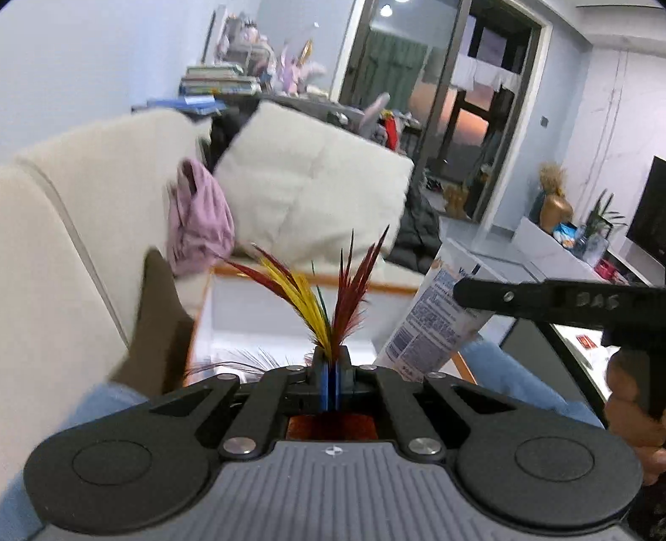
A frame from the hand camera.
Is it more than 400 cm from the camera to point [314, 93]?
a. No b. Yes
a
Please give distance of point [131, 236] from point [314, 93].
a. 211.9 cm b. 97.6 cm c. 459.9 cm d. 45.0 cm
a
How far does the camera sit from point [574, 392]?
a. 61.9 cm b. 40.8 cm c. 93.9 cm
a
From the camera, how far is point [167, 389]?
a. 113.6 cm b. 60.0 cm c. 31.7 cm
c
